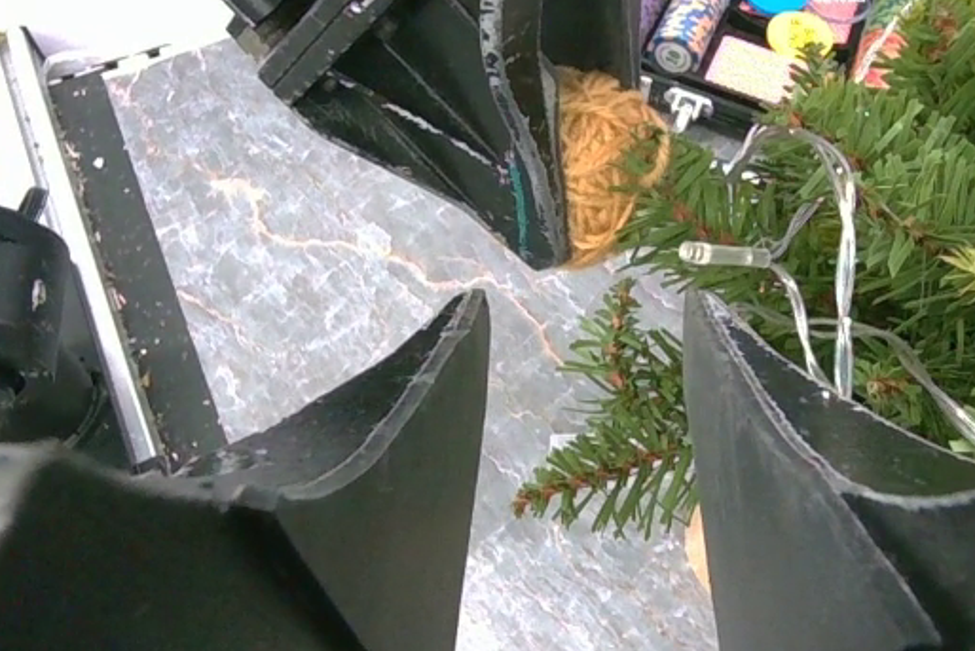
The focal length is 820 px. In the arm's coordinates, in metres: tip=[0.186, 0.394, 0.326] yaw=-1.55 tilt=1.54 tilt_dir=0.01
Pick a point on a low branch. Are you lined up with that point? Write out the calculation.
Low branch: pixel (628, 439)
Where the gripper would land, going straight down: (561, 453)
Error right in the picture ≈ 0.018 m
Error up in the picture ≈ 0.007 m
Picture right, in the arm's axes = (cos(yaw), sin(yaw)) = (cos(-1.55), sin(-1.55)) = (0.021, -1.000)
Picture up, in the arm's axes = (-sin(yaw), cos(yaw)) = (1.000, 0.021)
Move = error right · picture right + error up · picture up = 0.018 · (0.021, -1.000) + 0.007 · (1.000, 0.021) = (0.007, -0.018) m
Goal = tip + move = (0.186, 0.394) + (0.007, -0.018) = (0.193, 0.376) m
Length of the move = √(0.007² + (-0.018)²) = 0.019 m
Lined up (within 0.02 m)? 0.019 < 0.02, so yes
